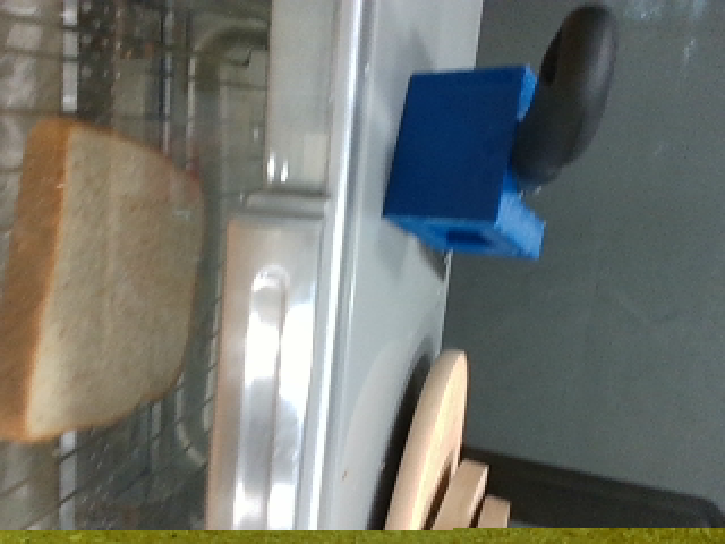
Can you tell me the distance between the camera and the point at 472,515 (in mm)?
299

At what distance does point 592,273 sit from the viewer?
0.497m

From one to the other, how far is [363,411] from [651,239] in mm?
321

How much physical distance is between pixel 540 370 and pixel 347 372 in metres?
0.333

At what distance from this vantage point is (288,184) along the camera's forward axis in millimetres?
194

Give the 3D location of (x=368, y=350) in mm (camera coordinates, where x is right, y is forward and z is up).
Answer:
(-2, 234, -27)

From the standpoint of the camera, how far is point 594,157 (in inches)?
19.22

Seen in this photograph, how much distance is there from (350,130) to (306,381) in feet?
0.242

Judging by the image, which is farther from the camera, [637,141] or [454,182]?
[637,141]

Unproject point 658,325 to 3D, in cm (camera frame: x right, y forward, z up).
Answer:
(19.9, 48.8, -3.9)

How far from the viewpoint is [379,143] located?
211 millimetres

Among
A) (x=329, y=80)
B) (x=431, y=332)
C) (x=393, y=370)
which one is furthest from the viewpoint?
(x=431, y=332)

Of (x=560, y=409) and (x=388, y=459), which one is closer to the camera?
(x=388, y=459)

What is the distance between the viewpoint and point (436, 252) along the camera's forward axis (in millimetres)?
322

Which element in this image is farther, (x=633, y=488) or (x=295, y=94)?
(x=633, y=488)

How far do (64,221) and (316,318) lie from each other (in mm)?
93

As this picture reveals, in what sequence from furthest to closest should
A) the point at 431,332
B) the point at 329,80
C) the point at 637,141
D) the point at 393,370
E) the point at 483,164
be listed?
the point at 637,141 → the point at 431,332 → the point at 393,370 → the point at 483,164 → the point at 329,80

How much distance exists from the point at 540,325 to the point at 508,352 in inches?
1.25

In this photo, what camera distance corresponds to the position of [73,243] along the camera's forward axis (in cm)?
23.2

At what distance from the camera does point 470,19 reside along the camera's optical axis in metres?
0.321

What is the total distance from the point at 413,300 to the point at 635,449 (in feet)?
0.983

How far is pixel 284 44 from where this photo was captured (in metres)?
0.186

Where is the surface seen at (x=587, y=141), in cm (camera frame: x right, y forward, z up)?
(5.1, 16.5, 3.0)
